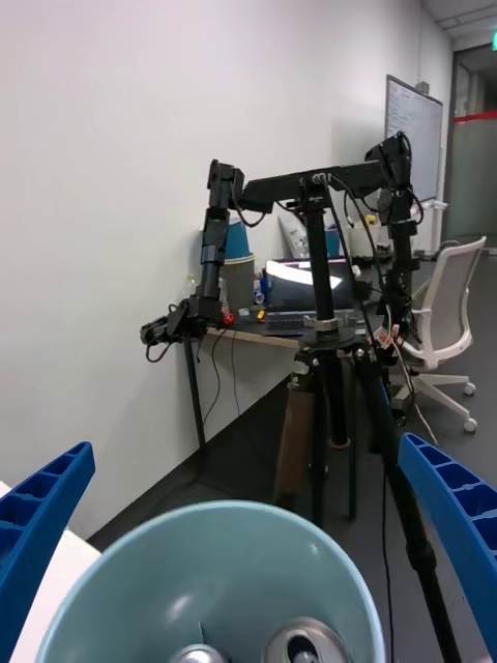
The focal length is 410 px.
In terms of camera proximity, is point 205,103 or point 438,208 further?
point 438,208

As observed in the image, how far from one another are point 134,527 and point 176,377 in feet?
2.05

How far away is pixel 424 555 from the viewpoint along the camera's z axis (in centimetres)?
78.8

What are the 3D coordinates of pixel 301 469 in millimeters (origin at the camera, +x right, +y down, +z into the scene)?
(102, 239, 720)

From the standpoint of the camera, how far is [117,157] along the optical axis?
1.44 meters

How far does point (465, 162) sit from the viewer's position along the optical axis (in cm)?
596.1

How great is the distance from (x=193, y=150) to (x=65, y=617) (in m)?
1.80

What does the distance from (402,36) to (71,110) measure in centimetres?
374.3

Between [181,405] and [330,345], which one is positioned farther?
[181,405]

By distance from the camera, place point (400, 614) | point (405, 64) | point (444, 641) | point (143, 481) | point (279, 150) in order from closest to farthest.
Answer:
point (444, 641) → point (400, 614) → point (143, 481) → point (279, 150) → point (405, 64)

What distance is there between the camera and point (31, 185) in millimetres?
1214

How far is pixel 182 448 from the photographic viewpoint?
1.89 m

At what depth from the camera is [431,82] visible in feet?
15.27

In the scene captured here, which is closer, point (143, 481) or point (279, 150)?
point (143, 481)

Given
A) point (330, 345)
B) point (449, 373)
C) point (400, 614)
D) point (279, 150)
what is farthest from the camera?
point (449, 373)

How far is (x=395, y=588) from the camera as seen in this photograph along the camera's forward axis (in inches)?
49.14

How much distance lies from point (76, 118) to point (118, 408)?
102.4 cm

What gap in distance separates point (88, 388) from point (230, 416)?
897 millimetres

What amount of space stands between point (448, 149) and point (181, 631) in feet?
23.42

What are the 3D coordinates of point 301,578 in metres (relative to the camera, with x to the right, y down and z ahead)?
(0.035, 0.150, 0.248)

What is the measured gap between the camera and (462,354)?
2.87 m

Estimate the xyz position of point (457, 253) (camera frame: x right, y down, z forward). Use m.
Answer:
(0.943, -0.362, 1.789)

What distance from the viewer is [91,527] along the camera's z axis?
1.53m
